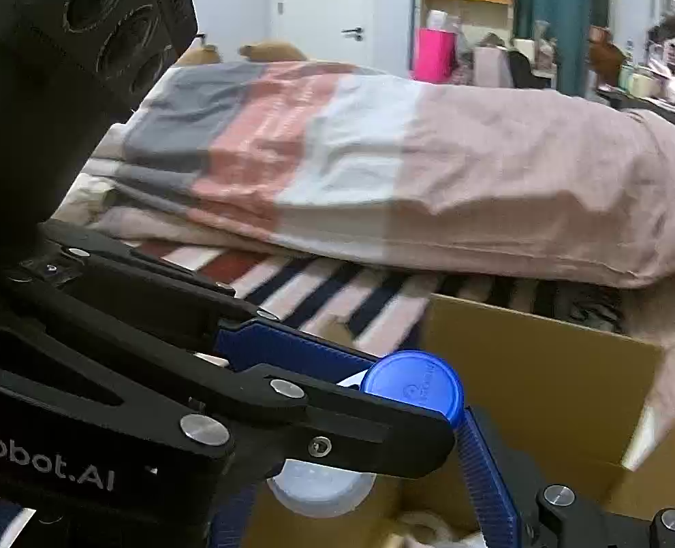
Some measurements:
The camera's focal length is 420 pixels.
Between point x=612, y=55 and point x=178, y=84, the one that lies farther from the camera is point x=612, y=55.
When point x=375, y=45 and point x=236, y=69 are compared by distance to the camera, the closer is point x=236, y=69.
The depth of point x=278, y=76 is 69.5 cm.
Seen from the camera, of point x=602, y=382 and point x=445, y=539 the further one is point x=445, y=539.
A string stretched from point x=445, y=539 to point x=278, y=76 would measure 72.9 cm.
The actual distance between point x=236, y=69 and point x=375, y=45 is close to 250.8 cm.
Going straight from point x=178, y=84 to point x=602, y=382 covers 82.9 cm.
